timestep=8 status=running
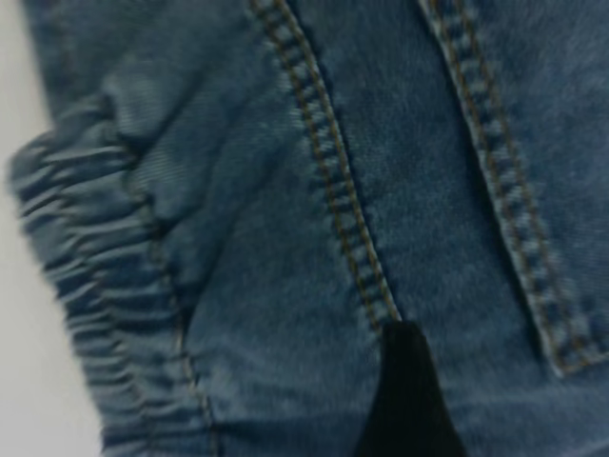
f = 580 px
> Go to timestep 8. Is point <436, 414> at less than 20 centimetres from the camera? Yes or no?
yes
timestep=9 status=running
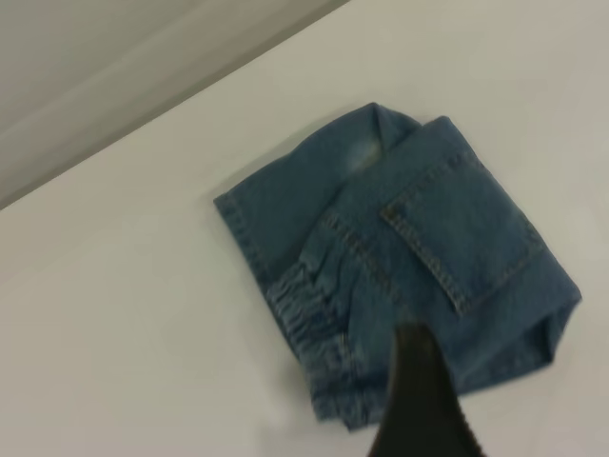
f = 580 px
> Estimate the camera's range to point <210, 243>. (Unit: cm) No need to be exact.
approximately 57 centimetres
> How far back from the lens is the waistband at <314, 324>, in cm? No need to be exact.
approximately 49 centimetres
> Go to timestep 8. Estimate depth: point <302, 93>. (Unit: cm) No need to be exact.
approximately 21 centimetres
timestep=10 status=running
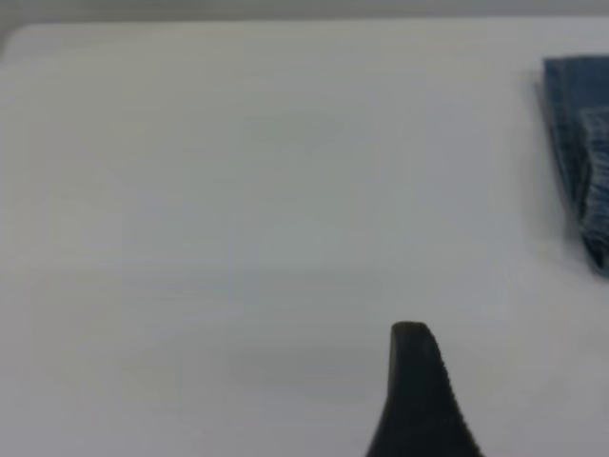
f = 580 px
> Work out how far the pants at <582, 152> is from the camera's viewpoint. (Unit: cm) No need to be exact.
approximately 55 centimetres
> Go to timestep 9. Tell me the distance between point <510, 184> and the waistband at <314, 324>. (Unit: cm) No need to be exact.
approximately 25 centimetres
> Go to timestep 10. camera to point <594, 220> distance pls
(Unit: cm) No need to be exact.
approximately 48 centimetres
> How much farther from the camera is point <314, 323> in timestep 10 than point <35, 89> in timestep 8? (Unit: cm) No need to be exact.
25 centimetres
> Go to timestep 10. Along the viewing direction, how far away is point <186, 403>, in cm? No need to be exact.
approximately 43 centimetres
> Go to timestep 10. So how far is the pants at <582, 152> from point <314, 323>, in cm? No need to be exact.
approximately 30 centimetres
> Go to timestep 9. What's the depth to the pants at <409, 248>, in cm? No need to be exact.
approximately 52 centimetres
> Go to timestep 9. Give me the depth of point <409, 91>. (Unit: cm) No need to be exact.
approximately 62 centimetres
